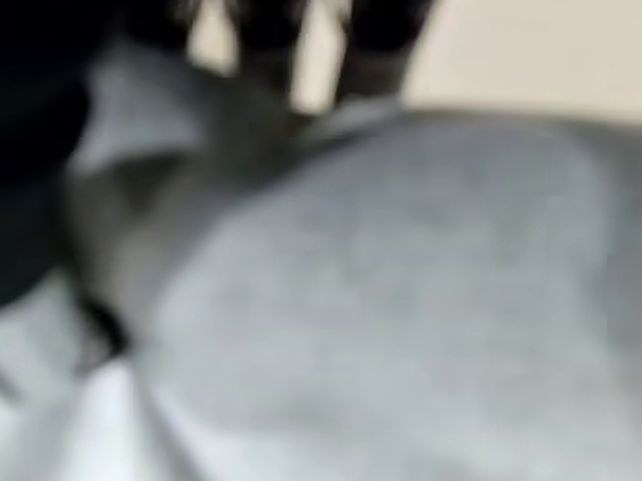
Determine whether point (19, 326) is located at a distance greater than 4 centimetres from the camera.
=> Yes.
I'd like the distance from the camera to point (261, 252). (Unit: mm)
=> 100
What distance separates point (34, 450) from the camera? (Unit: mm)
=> 105
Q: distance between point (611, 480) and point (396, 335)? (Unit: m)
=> 0.037
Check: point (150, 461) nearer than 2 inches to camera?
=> No.
